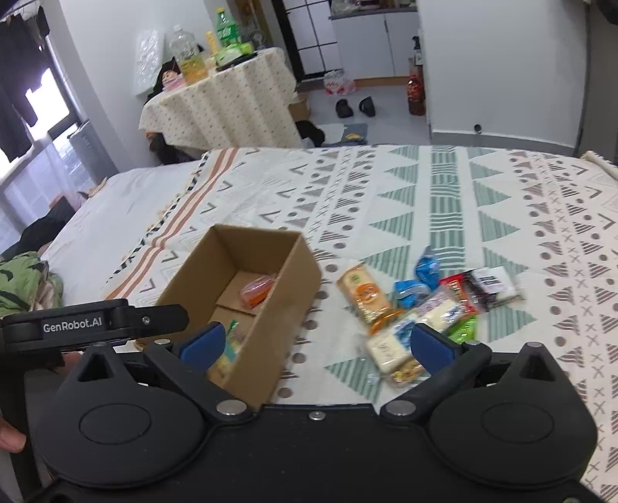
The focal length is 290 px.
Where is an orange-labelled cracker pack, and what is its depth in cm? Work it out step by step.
Position in the image: (365, 296)
Edges: (353, 306), (380, 288)
Apparent size = sqrt((380 - 353)**2 + (306 - 288)**2) = 32 px
Physical size ~ 4.0 cm
Depth = focal length * physical size / apparent size = 290 * 4.0 / 32 = 36.2 cm
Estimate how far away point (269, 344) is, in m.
0.280
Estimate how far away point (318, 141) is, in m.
1.694
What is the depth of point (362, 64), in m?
2.262
